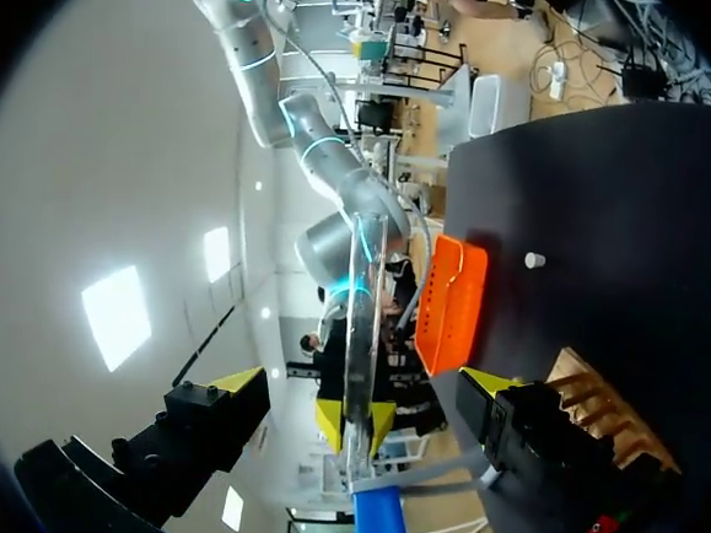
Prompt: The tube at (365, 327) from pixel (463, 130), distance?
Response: 220.9 cm

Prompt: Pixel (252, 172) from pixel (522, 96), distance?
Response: 390.4 cm

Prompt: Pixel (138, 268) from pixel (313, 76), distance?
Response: 511.8 cm

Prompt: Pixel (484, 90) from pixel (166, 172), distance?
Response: 259.1 cm

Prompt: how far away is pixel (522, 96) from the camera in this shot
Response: 102.5 cm

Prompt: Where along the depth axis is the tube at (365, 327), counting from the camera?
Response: 15.0 cm

